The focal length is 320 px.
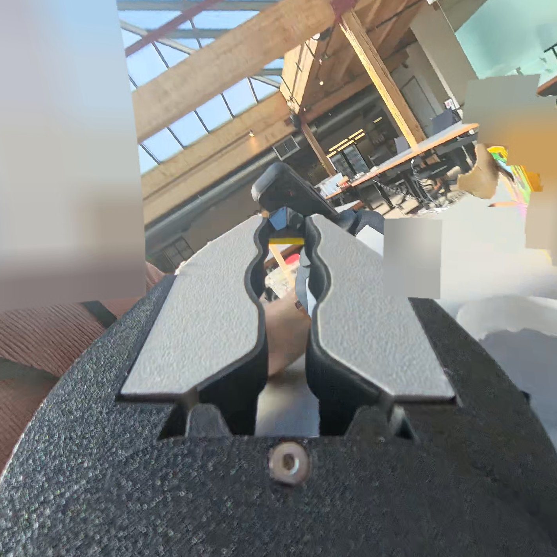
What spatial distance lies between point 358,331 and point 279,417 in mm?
381

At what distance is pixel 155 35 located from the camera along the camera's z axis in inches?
157.39

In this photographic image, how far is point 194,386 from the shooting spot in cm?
6.7

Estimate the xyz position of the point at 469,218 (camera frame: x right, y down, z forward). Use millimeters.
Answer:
(396, -127, 632)

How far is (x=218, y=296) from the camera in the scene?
3.44 inches

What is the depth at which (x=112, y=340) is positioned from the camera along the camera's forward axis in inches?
3.02

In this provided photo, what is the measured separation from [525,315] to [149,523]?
176mm

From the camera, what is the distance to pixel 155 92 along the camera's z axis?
13.425 ft

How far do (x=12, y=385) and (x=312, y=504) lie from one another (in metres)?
0.25

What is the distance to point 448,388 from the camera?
67mm

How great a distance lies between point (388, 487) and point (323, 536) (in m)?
0.01

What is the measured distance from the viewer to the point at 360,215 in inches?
11.39

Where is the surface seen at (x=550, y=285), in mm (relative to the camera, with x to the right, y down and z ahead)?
(284, 5, 324)

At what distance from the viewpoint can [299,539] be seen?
0.151 feet

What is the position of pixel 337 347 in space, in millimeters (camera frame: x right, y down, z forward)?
(14, 15, 74)

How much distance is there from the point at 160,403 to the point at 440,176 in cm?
421.7

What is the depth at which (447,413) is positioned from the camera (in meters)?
0.06
